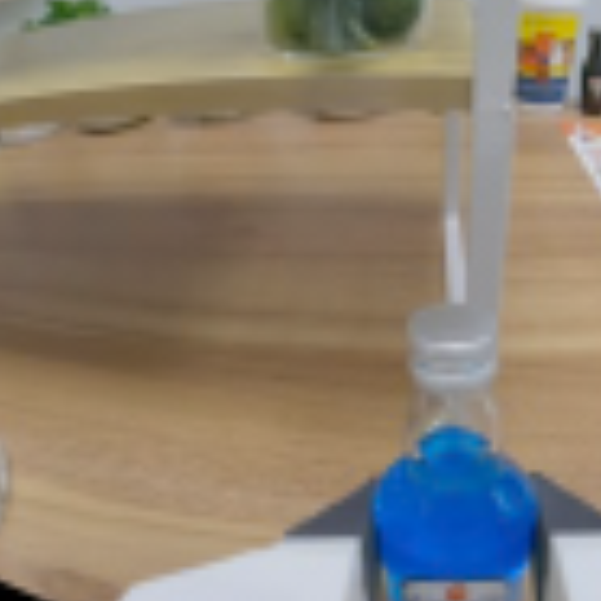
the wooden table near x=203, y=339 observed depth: 31.3 centimeters
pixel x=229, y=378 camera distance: 28.8 centimeters
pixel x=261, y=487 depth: 23.1 centimeters
